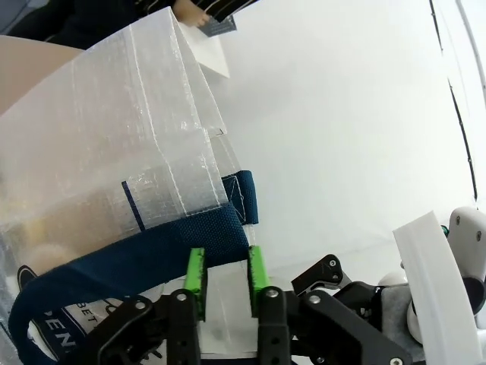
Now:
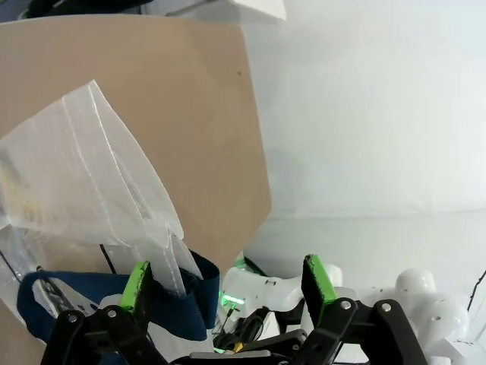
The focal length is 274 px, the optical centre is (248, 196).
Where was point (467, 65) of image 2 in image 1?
[402, 91]
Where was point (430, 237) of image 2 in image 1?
[399, 260]
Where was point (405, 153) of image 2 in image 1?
[359, 185]
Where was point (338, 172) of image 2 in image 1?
[297, 215]
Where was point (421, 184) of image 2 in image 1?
[379, 211]
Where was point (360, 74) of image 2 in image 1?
[304, 118]
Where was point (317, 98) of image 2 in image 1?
[268, 147]
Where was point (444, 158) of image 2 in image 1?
[396, 181]
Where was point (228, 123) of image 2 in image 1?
hidden
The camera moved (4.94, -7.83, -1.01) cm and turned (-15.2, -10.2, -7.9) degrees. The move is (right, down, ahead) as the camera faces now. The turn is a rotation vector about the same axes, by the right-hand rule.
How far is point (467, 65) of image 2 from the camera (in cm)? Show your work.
Same point in image 1: (402, 91)
Lens distortion: too large to triangulate
Depth by eye ≈ 78.3 cm
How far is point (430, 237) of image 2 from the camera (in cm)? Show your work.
Same point in image 1: (399, 260)
Lens distortion: too large to triangulate
Depth by eye ≈ 114.1 cm
